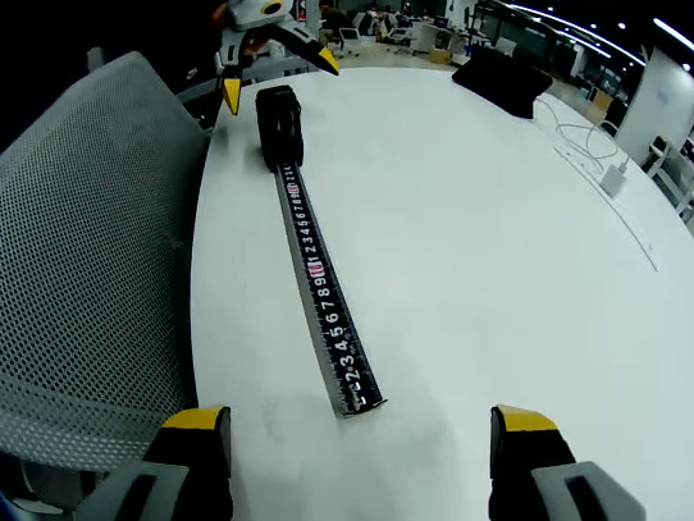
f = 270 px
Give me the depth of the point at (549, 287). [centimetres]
19.7 cm
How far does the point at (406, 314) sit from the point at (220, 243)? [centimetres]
17.0 cm
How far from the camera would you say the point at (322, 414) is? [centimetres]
14.6 cm
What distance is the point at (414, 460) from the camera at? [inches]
5.0 in
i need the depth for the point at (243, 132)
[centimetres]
36.0 cm
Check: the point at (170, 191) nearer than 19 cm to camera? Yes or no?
no
